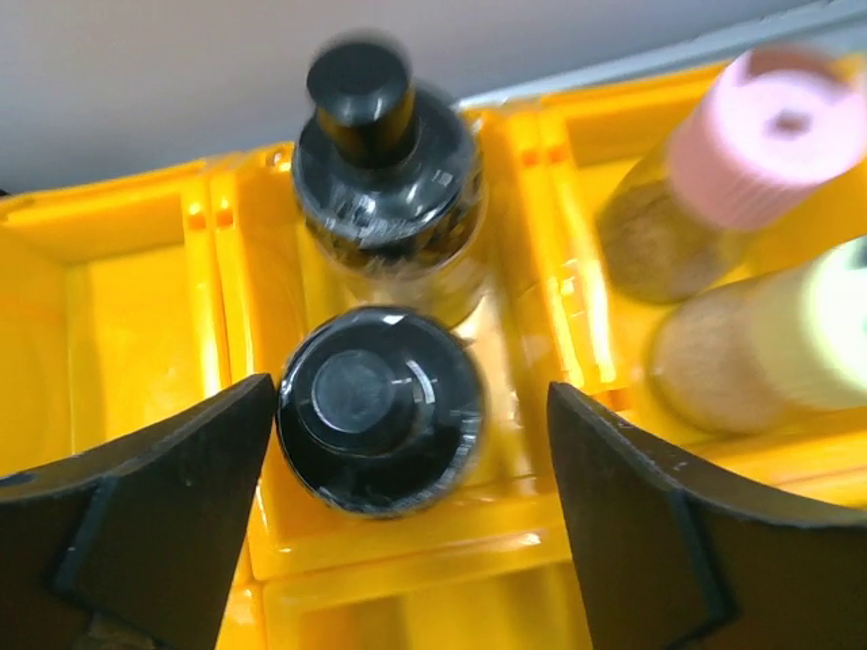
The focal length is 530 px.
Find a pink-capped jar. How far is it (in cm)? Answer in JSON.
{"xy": [778, 127], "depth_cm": 15.3}
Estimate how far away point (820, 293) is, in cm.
14.3
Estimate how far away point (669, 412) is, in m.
0.239
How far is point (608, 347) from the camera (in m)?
0.174
